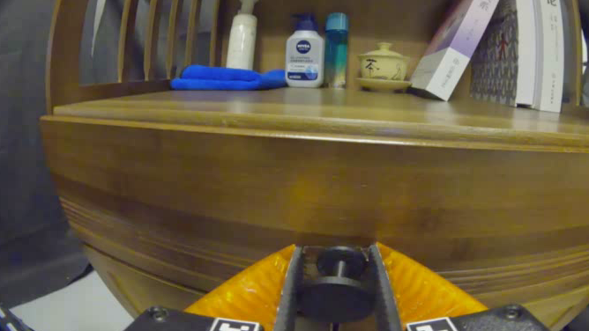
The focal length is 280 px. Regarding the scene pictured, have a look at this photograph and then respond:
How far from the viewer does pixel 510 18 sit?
0.23m

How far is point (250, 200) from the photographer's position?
153 mm

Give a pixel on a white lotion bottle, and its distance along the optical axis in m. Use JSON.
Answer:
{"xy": [304, 55], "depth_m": 0.404}

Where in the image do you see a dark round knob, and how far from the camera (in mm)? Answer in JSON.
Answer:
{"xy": [339, 286], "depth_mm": 109}

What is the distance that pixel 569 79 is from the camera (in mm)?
195

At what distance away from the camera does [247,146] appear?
0.14 meters

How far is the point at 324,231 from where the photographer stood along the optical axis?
150mm

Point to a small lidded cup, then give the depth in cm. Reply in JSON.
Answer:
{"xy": [383, 66], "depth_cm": 35.2}

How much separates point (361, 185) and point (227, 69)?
0.30 meters

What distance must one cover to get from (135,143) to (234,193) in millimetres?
76

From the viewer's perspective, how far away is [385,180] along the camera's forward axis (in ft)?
0.43

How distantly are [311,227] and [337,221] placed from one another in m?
0.01

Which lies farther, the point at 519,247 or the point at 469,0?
the point at 469,0

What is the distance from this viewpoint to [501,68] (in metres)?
0.27

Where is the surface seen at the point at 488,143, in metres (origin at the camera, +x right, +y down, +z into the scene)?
(0.095, -0.011, 0.117)

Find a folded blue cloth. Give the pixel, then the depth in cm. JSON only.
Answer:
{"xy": [227, 77], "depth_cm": 35.1}

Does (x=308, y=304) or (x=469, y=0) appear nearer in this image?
(x=308, y=304)

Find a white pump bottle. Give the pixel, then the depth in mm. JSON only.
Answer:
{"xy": [242, 35], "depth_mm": 414}

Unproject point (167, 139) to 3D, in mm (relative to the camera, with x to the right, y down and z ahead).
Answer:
(-74, -15, 152)

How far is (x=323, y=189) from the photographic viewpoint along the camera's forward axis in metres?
0.14

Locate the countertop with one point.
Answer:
(350,118)
